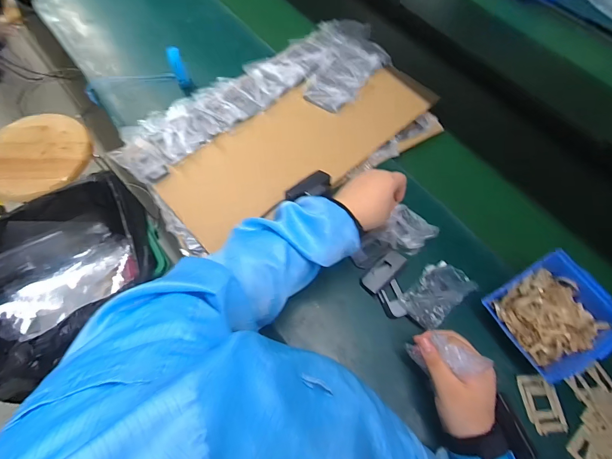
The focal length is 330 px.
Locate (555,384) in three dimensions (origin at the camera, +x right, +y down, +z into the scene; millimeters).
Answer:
(329, 204, 440)

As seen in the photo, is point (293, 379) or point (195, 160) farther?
point (195, 160)

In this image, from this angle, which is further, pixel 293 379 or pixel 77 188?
pixel 77 188

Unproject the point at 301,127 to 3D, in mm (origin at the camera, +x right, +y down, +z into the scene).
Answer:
(-8, -187, 612)

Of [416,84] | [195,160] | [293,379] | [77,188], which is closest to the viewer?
[293,379]

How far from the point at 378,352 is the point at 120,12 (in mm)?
1154

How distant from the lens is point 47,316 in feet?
2.585

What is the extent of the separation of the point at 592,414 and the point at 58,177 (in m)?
1.283

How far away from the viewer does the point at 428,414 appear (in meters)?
0.429

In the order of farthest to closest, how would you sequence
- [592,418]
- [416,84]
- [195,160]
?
[416,84] → [195,160] → [592,418]

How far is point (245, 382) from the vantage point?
0.237 m

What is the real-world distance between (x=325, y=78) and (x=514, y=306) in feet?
1.671

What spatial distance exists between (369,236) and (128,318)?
0.354 meters

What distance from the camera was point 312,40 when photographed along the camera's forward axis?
0.700 m

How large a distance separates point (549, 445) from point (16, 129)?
1367 mm

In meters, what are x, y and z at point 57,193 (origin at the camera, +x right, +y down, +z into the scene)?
(-0.584, -0.084, 0.785)

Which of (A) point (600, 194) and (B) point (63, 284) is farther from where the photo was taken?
(B) point (63, 284)

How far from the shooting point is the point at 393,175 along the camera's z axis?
18.77 inches

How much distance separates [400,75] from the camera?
657 mm

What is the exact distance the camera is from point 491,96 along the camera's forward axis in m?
0.738

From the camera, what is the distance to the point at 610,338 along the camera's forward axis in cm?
42.3

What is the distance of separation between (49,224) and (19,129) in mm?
377

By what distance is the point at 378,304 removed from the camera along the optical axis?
48.4 cm
